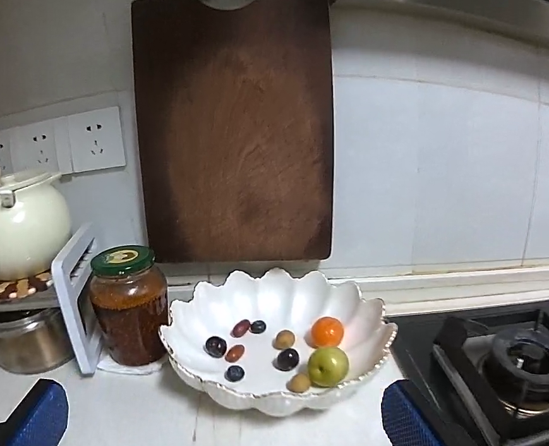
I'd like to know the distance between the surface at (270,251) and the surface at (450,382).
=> About 31.1 cm
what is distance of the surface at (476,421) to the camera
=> About 35.1 cm
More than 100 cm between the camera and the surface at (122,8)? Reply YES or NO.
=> NO
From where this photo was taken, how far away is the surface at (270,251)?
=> About 56.5 cm
